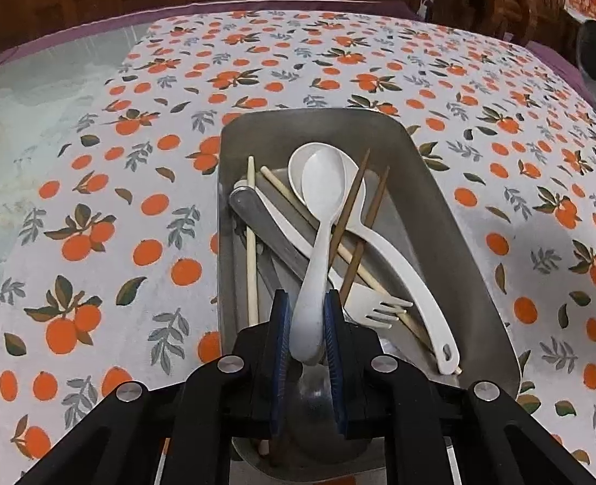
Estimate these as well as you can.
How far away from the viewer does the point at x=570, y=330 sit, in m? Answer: About 0.178 metres from the camera.
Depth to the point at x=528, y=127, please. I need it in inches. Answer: The point at x=528, y=127 sits about 13.0 inches away.
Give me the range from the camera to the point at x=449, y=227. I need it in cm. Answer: Around 16.8 centimetres.
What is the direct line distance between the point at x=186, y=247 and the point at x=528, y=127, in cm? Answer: Somewhere around 41.4 centimetres.
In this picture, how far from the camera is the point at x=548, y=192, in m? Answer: About 0.262 metres from the camera.
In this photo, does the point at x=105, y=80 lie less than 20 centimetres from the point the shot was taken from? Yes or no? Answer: No
